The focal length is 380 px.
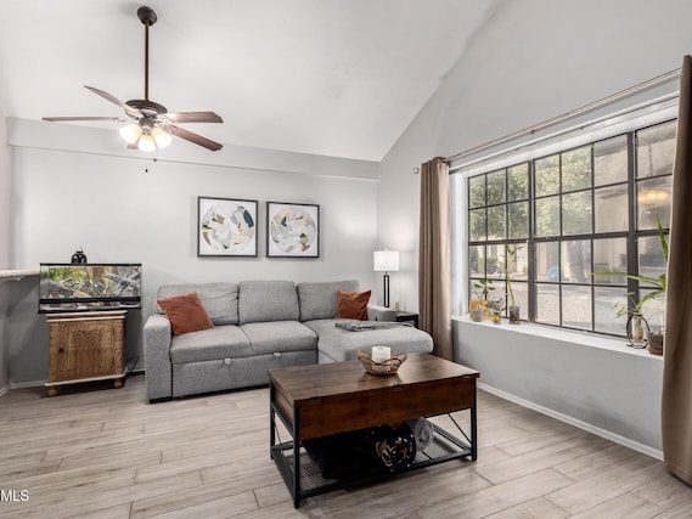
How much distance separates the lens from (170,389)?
3177mm

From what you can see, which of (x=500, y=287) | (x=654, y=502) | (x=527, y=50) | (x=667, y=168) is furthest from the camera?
(x=500, y=287)

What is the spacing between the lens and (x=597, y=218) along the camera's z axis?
2990 millimetres

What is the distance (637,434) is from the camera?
2421 millimetres

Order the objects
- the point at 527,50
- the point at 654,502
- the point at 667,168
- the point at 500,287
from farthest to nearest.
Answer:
the point at 500,287 > the point at 527,50 > the point at 667,168 > the point at 654,502

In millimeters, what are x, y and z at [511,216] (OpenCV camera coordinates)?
(1540, -398, 3653)

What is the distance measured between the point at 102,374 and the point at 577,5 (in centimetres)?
475

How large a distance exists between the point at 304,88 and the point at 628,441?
3790 mm

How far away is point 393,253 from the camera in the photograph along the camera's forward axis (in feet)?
14.8

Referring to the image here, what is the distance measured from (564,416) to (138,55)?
4.25 meters

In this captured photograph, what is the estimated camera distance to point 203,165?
4.29 meters

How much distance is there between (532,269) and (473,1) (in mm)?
2300

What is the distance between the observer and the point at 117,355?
3408 millimetres

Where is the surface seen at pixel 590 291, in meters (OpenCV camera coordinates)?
(1.89, 0.24, 3.05)

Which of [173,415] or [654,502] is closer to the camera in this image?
[654,502]

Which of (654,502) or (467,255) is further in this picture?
(467,255)

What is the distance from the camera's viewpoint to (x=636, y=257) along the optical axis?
2.74 m

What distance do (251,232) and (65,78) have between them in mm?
2196

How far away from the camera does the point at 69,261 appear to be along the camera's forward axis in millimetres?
3698

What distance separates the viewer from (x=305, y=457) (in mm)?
2227

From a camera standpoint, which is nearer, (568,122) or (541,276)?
(568,122)

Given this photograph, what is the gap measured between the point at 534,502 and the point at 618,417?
1050 mm

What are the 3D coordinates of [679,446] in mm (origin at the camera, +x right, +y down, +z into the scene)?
(1778, 1001, 2124)
